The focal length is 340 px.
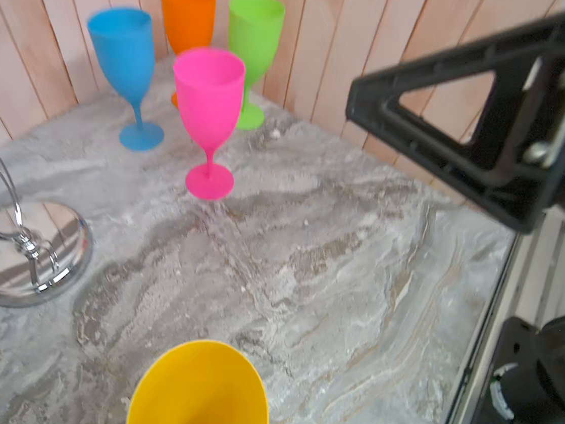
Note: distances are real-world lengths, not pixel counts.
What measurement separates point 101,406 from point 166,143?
39.4 cm

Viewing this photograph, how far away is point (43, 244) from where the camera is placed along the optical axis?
15.06 inches

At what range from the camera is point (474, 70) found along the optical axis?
0.135m

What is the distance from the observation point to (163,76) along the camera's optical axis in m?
0.693

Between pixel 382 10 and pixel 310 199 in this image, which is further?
pixel 382 10

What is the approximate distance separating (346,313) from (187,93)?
0.310 metres

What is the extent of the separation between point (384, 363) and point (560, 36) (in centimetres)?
34.7

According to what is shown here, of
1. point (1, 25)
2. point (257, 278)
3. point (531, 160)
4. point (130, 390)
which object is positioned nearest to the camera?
point (531, 160)

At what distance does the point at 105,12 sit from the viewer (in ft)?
1.527

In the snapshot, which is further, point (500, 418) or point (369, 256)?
point (369, 256)

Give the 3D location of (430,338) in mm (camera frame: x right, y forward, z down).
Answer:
(175, 428, 145)

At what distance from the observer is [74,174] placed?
491 mm

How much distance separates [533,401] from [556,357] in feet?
0.237

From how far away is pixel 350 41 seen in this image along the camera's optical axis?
63.7cm

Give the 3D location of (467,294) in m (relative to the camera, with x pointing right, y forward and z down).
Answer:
(0.238, 0.481, 0.106)

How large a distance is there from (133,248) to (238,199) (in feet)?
0.556

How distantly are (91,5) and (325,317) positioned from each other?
61.9cm

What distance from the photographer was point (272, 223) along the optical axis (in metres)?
0.497

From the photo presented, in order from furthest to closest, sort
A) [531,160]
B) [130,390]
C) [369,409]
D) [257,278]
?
[257,278] > [369,409] > [130,390] > [531,160]

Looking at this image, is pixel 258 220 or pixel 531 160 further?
pixel 258 220

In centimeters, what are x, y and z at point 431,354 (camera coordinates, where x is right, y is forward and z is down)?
(17.1, 41.5, 15.9)

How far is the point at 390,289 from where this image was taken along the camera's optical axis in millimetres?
462

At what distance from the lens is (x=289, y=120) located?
26.00 inches
